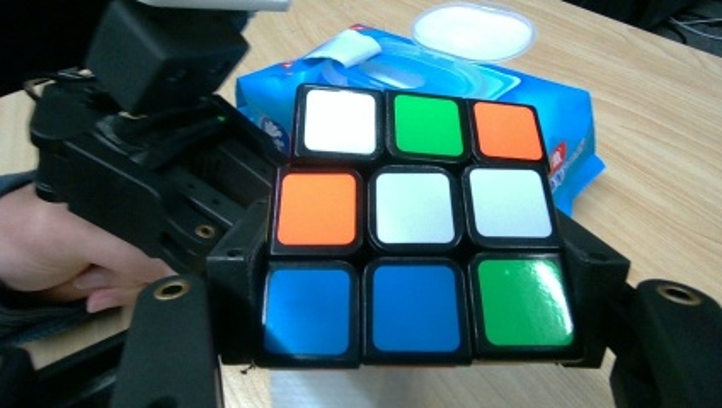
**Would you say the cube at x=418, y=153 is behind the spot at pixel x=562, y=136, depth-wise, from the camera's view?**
no

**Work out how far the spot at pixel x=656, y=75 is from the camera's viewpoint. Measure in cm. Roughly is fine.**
32 cm

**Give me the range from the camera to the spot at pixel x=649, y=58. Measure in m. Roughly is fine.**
0.33 m

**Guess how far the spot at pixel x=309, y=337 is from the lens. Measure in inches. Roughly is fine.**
2 in

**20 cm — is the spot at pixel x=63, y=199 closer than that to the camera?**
yes

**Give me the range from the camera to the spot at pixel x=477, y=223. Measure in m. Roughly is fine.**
0.07 m

